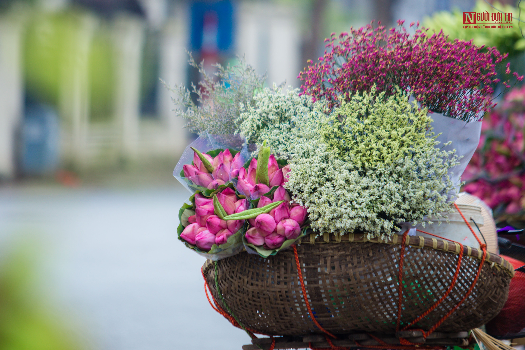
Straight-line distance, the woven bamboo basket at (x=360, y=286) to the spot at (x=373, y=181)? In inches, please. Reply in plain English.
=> Straight-line distance, the woven bamboo basket at (x=360, y=286) to the spot at (x=373, y=181): 7.7 in.
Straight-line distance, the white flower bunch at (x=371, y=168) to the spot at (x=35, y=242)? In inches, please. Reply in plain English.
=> Straight-line distance, the white flower bunch at (x=371, y=168) to the spot at (x=35, y=242): 28.6 in.
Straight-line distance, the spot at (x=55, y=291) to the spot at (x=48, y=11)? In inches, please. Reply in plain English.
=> Straight-line distance, the spot at (x=55, y=291) to the spot at (x=48, y=11): 12.2 in.
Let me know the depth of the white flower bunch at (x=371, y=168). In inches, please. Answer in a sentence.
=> The white flower bunch at (x=371, y=168) is at a depth of 47.9 in.
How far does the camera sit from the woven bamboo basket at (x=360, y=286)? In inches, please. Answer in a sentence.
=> The woven bamboo basket at (x=360, y=286) appears at a camera distance of 47.1 in.
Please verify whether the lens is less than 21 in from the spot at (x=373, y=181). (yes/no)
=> no
